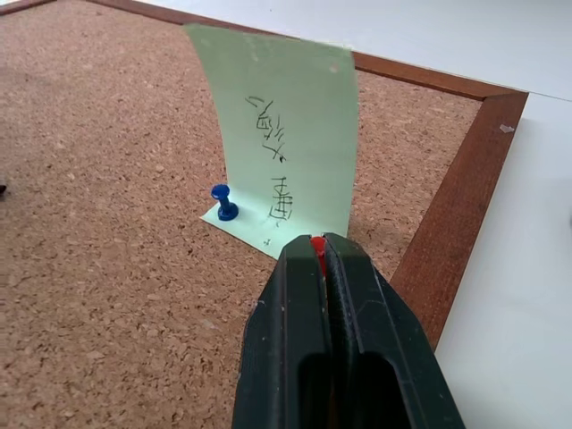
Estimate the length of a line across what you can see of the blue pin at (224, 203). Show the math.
True size: about 1.4 cm
Edge pixels: (219, 184), (230, 220)
Apparent size = sqrt((230 - 219)^2 + (220 - 184)^2) = 38 px
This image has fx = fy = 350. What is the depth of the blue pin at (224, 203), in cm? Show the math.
Distance = focal length * true size / apparent size = 350 * 1.4 / 38 = 12.9 cm
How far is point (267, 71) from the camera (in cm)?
9.4
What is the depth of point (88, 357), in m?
0.092
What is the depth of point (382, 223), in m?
0.123
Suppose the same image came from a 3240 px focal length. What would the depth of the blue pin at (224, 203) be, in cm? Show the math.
Distance = focal length * true size / apparent size = 3240 * 1.4 / 38 = 119.4 cm
